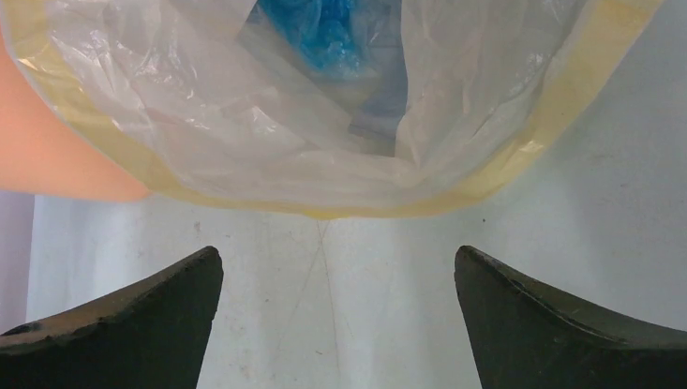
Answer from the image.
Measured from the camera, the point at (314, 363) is 13.5 in away.
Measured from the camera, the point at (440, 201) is 11.7 in away.
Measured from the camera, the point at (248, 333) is 15.4 in away.
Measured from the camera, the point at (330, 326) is 13.4 in away.
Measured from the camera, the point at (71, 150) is 15.9 in away.
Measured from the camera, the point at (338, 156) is 11.3 in away.
